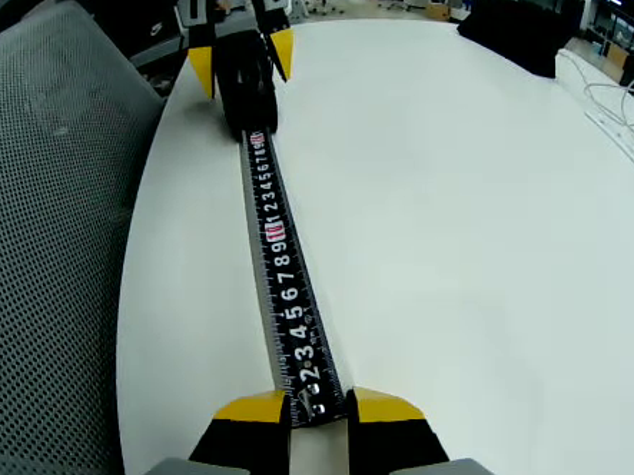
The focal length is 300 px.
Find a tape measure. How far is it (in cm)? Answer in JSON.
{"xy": [296, 342], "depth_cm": 13.0}
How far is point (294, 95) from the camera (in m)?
0.292
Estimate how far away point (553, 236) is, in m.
0.169
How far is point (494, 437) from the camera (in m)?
0.106
